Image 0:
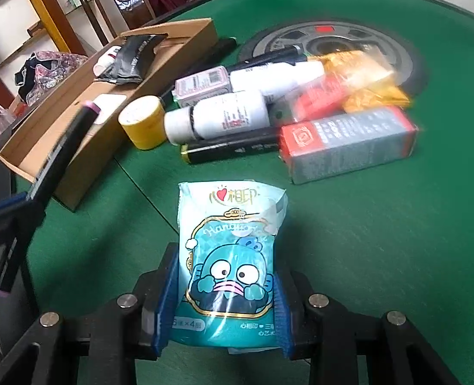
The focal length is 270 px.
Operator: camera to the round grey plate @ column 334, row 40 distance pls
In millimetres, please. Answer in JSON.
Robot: {"answer_mm": 270}
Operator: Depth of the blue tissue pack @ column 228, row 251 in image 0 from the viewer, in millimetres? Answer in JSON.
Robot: {"answer_mm": 98}
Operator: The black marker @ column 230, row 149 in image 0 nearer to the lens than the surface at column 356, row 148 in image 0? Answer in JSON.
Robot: {"answer": false}
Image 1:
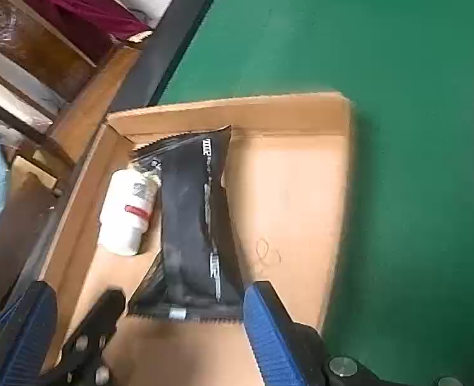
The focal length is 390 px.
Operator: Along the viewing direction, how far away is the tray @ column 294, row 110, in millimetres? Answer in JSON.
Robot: {"answer_mm": 241}
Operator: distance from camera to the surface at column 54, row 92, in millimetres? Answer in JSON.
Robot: {"answer_mm": 908}
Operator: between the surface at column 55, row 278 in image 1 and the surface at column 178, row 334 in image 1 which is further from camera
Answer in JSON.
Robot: {"answer": "surface at column 55, row 278 in image 1"}
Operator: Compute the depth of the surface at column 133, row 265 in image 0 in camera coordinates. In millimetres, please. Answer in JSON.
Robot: {"answer_mm": 162}
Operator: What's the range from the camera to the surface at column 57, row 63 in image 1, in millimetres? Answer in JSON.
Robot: {"answer_mm": 874}
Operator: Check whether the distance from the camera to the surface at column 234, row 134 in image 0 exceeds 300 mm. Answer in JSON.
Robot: {"answer": false}
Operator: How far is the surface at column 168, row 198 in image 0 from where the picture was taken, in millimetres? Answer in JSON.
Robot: {"answer_mm": 188}
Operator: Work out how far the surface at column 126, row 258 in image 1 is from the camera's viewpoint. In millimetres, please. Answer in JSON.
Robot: {"answer_mm": 277}
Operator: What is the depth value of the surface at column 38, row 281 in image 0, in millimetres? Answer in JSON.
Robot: {"answer_mm": 168}
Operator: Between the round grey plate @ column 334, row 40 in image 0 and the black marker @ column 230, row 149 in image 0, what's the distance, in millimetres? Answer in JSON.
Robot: {"answer_mm": 215}
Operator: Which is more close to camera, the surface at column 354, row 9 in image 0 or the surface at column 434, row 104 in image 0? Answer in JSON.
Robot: {"answer": "surface at column 434, row 104 in image 0"}
